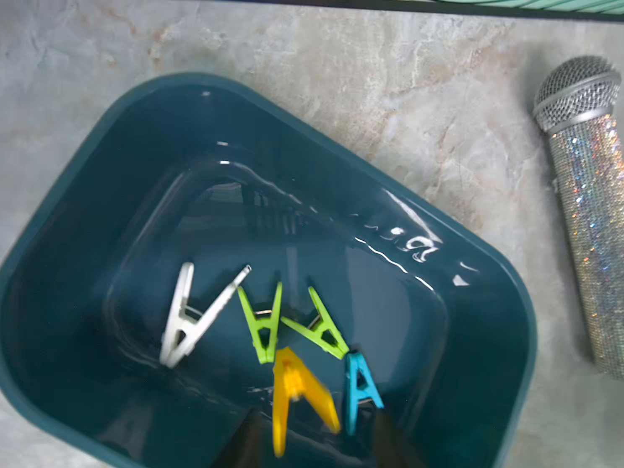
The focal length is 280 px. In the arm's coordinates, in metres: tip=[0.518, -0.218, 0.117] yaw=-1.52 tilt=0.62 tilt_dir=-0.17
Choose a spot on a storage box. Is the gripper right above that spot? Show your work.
Storage box: at (72, 226)
Where the gripper would land: (294, 355)
Gap right in the picture ≈ -0.110 m
Gap up in the picture ≈ 0.068 m
Picture right, in the arm's axes = (cos(yaw), sin(yaw)) = (cos(-1.52), sin(-1.52)) = (0.051, -0.999)
Picture up, in the arm's axes = (-sin(yaw), cos(yaw)) = (0.999, 0.051)
Move = gap right × picture right + gap up × picture up = -0.110 × (0.051, -0.999) + 0.068 × (0.999, 0.051) = (0.062, 0.113) m
Goal = tip + move = (0.518, -0.218) + (0.062, 0.113) = (0.580, -0.105) m
Distance to move = √(0.062² + 0.113²) = 0.129 m
Lined up (within 0.02 m)? 0.129 ≥ 0.02, so no
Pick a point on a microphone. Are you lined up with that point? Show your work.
Microphone: at (599, 243)
Where the gripper would land: (294, 355)
Gap right in the picture ≈ 0.229 m
Gap up in the picture ≈ 0.073 m
Picture right, in the arm's axes = (cos(yaw), sin(yaw)) = (cos(-1.52), sin(-1.52)) = (0.051, -0.999)
Picture up, in the arm's axes = (-sin(yaw), cos(yaw)) = (0.999, 0.051)
Move = gap right × picture right + gap up × picture up = 0.229 × (0.051, -0.999) + 0.073 × (0.999, 0.051) = (0.085, -0.225) m
Goal = tip + move = (0.518, -0.218) + (0.085, -0.225) = (0.603, -0.443) m
Distance to move = √(0.085² + (-0.225)²) = 0.241 m
Lined up (within 0.02 m)? 0.241 ≥ 0.02, so no
